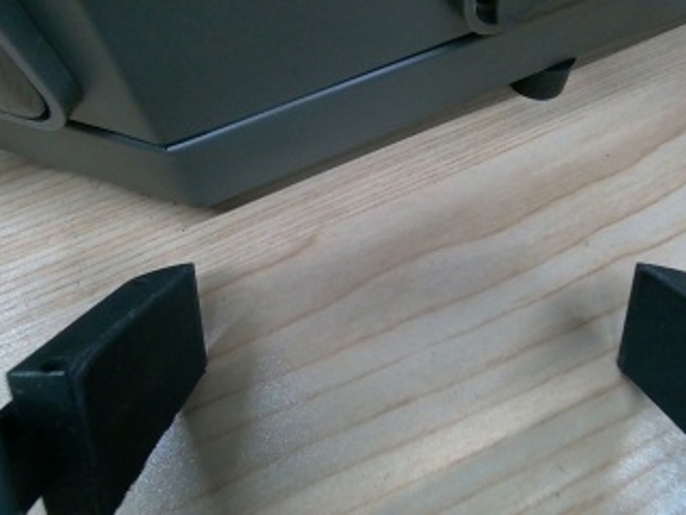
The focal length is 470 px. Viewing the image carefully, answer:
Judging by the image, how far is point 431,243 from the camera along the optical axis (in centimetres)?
12.2

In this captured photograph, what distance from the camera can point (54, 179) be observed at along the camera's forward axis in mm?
137

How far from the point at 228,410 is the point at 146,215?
5.9 cm

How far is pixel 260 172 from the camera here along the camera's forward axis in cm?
11.4

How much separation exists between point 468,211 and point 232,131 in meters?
0.065

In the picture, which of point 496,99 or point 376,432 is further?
point 496,99

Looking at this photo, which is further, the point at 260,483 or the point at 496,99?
the point at 496,99

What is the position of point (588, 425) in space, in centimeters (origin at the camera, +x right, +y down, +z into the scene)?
(5.4, 3.7, 9.9)

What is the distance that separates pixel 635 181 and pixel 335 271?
0.089 meters

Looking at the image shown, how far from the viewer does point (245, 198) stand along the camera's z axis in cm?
13.1

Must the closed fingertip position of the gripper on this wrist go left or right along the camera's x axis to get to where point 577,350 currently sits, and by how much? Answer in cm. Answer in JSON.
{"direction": "right", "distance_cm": 4.0}

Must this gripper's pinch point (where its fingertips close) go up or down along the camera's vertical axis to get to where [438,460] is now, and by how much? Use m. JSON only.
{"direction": "down", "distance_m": 0.035}

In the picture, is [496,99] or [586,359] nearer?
[586,359]

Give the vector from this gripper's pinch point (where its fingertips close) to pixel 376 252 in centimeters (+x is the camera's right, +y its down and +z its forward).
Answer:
(-0.6, -0.9, 0.9)

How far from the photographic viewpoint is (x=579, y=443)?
9.7 cm

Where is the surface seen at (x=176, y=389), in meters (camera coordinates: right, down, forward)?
(-0.029, 0.023, 0.083)

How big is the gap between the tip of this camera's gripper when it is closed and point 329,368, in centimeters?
2.6

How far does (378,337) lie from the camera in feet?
0.364

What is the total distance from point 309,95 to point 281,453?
0.255 feet

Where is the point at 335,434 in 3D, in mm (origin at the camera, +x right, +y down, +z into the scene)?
(-2, 38, 101)

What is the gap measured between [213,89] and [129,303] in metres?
0.043

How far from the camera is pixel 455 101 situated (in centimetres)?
12.7

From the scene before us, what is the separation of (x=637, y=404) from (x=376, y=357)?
5.9cm

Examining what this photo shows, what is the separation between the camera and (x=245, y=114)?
0.324 ft

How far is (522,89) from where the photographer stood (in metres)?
0.144
